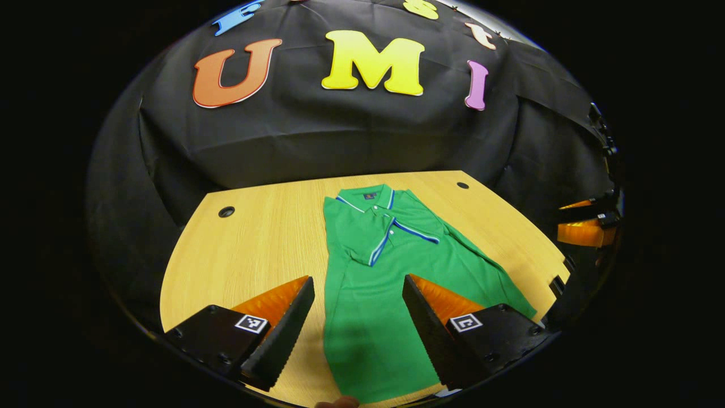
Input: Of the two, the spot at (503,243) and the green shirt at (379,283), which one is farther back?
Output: The farther one is the spot at (503,243).
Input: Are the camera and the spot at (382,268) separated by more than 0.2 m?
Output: yep
